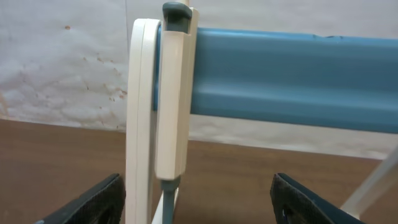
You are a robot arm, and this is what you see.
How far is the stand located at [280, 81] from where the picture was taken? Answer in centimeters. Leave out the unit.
16.0
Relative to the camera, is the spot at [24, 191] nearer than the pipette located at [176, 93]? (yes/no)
No
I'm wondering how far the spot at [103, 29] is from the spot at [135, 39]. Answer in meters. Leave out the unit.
0.351
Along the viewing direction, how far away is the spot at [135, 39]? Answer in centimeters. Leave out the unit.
16.4
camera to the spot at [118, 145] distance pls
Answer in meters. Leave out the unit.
0.477
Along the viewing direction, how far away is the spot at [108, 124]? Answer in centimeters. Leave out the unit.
53.1
